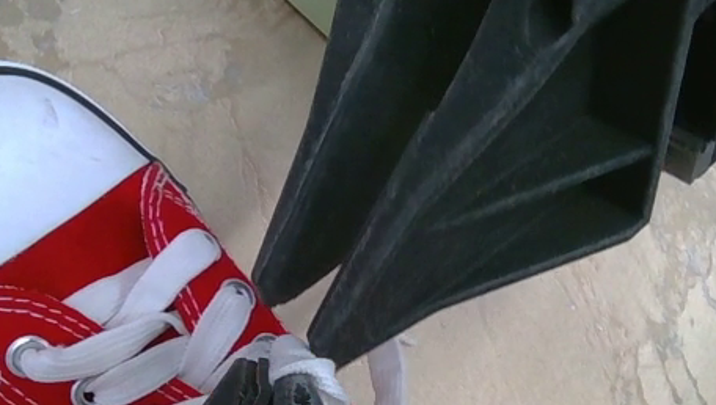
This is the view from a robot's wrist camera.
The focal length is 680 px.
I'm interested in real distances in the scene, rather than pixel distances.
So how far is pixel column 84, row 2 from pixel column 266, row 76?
7.0cm
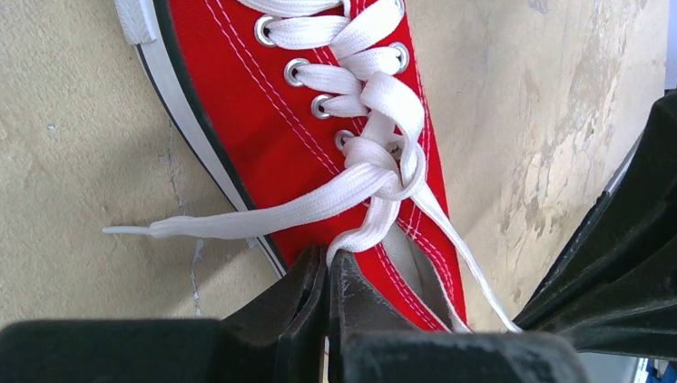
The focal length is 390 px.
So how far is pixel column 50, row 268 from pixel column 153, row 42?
7.6cm
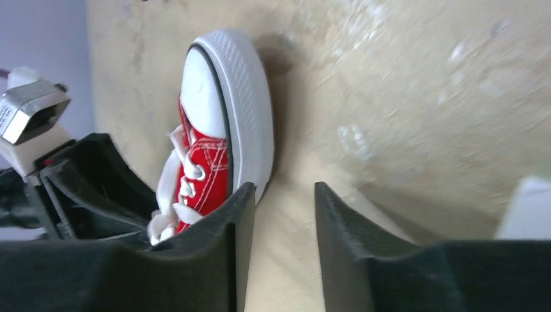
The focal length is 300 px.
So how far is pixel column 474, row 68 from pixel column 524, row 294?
9.7cm
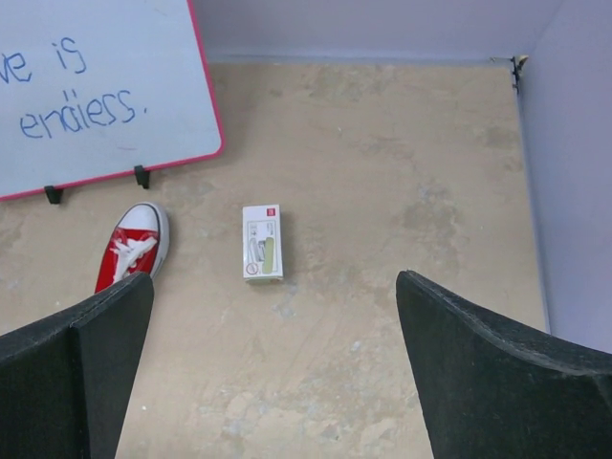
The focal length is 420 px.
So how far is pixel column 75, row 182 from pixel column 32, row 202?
9.4cm
